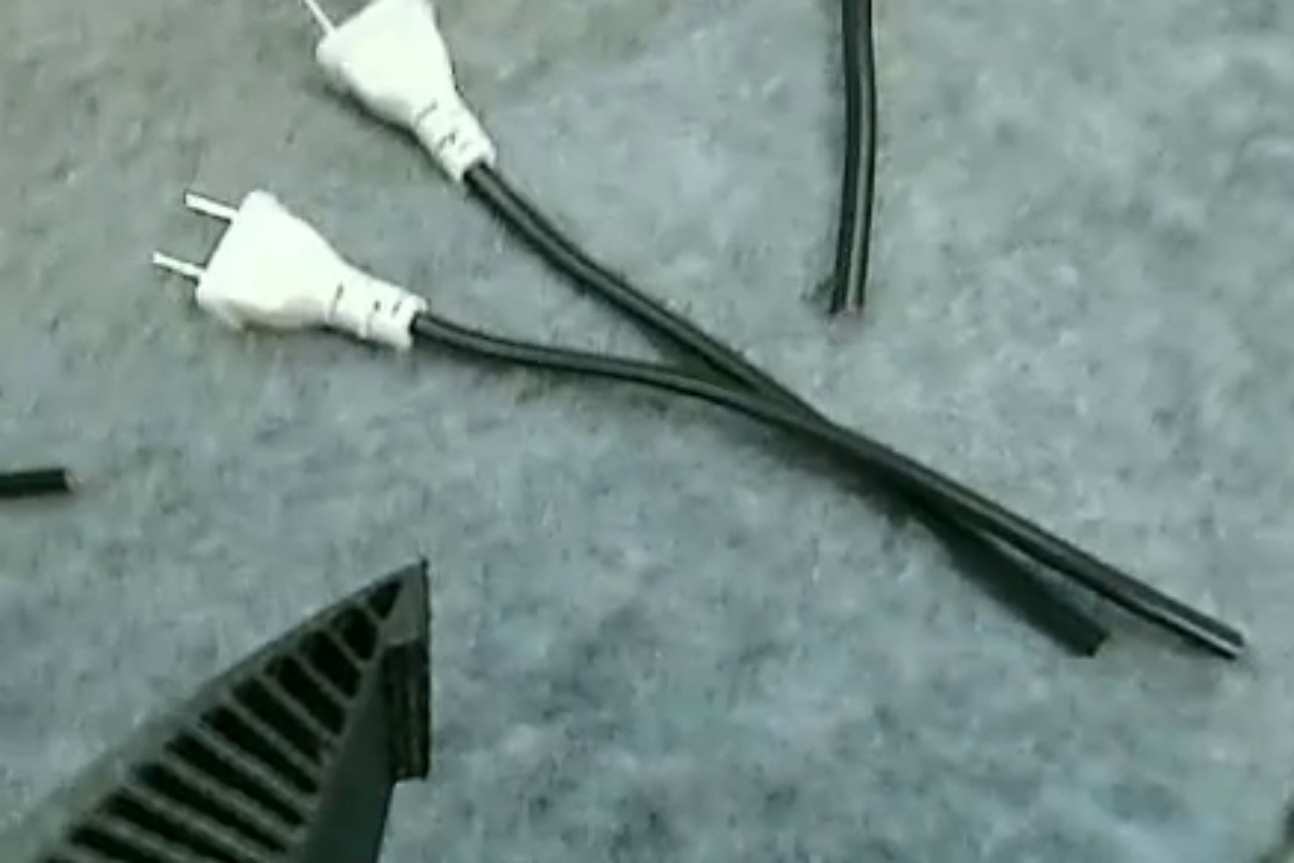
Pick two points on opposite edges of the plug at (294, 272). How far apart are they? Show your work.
True size: about 1.9 cm
Edge pixels: (258, 326), (320, 236)
Size in pixels = sqrt((320 - 258)^2 + (326 - 236)^2) = 109 px
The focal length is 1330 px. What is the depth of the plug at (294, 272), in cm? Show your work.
Depth = focal length * true size / size in pixels = 1330 * 1.9 / 109 = 23.2 cm
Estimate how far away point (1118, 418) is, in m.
0.193
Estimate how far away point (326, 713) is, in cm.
11.0
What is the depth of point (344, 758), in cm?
10.5
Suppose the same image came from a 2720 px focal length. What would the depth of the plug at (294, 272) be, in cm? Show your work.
Depth = focal length * true size / size in pixels = 2720 * 1.9 / 109 = 47.4 cm
